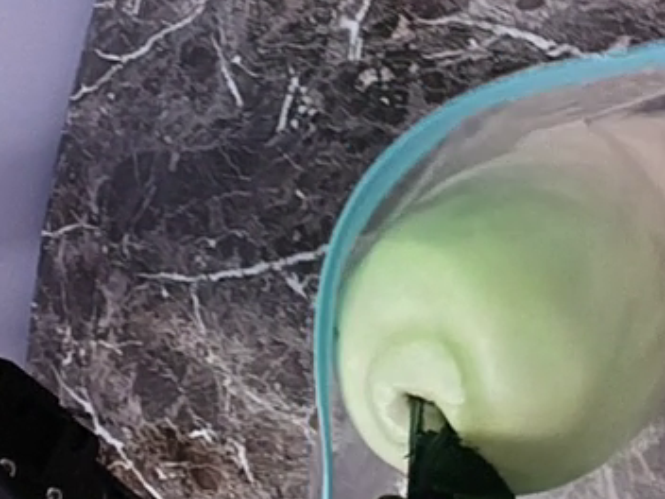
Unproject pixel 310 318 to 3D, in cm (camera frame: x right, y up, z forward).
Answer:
(-1.3, -4.1, 38.2)

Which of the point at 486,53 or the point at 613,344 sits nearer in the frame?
the point at 613,344

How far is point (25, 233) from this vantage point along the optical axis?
745 millimetres

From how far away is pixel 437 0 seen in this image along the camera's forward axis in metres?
0.345

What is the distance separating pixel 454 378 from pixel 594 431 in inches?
1.01

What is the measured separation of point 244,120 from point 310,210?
10.4cm

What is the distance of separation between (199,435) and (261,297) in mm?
118

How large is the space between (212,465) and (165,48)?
0.364 metres

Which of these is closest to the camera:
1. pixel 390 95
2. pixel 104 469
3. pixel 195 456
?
pixel 390 95

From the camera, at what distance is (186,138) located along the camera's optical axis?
51.0cm

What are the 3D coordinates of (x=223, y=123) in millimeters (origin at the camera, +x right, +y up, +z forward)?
(-82, 93, 474)

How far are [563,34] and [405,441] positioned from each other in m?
0.252

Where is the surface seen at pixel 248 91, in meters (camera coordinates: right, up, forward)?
(-0.062, 0.113, 0.457)

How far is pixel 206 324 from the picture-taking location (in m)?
0.454

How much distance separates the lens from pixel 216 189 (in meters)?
0.467

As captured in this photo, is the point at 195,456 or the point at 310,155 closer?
the point at 310,155

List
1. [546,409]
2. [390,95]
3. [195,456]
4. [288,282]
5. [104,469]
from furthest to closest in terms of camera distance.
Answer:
[104,469] → [195,456] → [288,282] → [390,95] → [546,409]

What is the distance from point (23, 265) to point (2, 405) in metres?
0.624

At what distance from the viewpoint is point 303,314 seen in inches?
15.19

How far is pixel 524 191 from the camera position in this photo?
0.104 m

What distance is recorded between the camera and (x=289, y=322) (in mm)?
395

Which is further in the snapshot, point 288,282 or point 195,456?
point 195,456

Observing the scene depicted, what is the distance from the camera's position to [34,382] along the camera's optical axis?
198 millimetres
